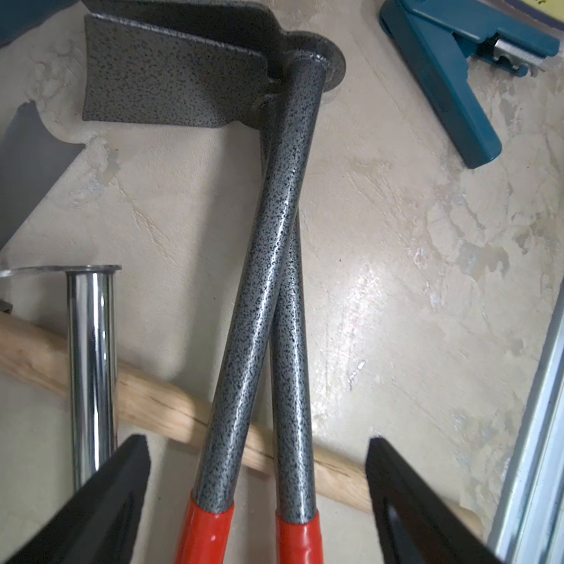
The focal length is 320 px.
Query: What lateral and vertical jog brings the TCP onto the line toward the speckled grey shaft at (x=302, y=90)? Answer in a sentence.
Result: The alignment correction needed for the speckled grey shaft at (x=302, y=90) in the gripper's own frame is 2 cm right and 9 cm up.
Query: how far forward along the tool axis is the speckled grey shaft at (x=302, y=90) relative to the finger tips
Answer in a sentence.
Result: The along-axis distance from the fingertips to the speckled grey shaft at (x=302, y=90) works out to 13 cm.
